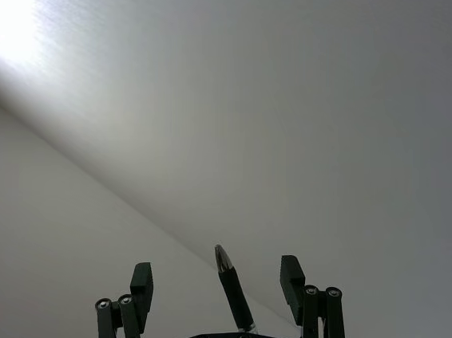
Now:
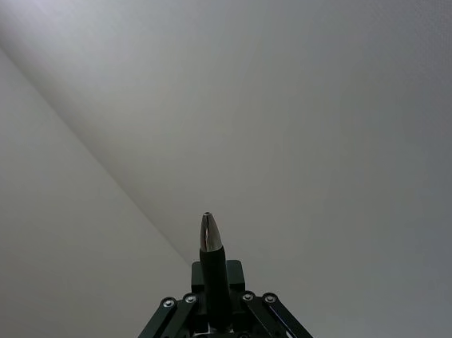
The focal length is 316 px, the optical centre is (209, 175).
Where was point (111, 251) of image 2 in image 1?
[182, 303]
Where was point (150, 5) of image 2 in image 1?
[158, 98]
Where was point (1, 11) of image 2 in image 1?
[53, 126]
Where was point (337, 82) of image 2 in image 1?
[308, 120]
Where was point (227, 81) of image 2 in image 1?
[230, 138]
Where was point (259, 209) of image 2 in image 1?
[294, 233]
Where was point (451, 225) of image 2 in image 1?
[448, 209]
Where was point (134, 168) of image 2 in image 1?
[183, 223]
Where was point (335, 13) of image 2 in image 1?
[284, 75]
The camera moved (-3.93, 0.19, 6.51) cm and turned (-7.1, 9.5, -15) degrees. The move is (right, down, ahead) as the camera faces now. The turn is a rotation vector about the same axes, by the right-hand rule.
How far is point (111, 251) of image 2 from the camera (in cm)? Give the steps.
Match in image 1: (182, 303)
Lens distortion: small
Without the rotation = (182, 303) rotated by (7.1, -9.5, 15) degrees = (103, 246)
Parallax in x = 103 - 111 = -8 px, too small to triangulate
Depth ≈ 76.0 cm
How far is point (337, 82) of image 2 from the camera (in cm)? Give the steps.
Match in image 1: (308, 120)
Lens distortion: small
Without the rotation = (308, 120) rotated by (7.1, -9.5, 15) degrees = (271, 103)
Parallax in x = 271 - 337 = -66 px
Pixels from centre = 271 - 209 = 62 px
Depth = (focal length * move right - pixels from centre * move ahead) / parallax = (316 * (-3.93) - 62 * 6.51) / (-66) = (-1241.88 - 403.62) / (-66) = -1645.5 / (-66) = 24.9 cm
